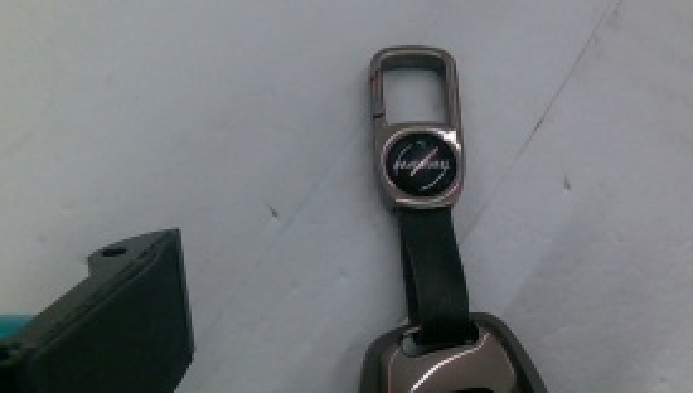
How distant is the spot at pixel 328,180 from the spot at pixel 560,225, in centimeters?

Roughly 6 cm.

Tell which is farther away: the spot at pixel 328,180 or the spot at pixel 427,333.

The spot at pixel 328,180.

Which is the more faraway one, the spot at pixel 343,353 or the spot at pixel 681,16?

The spot at pixel 681,16.

